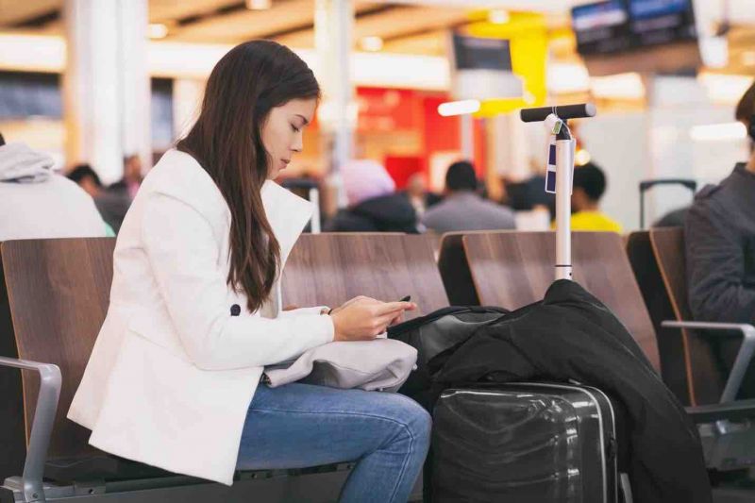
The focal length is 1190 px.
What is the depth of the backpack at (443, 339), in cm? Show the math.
Opposite edges: (504, 308), (425, 408)
Physical span ~ 28.7 cm
Span in the image = sqrt((504 - 425)**2 + (408 - 308)**2) = 127 px
Depth = focal length * physical span / span in the image = 1190 * 28.7 / 127 = 268.9 cm
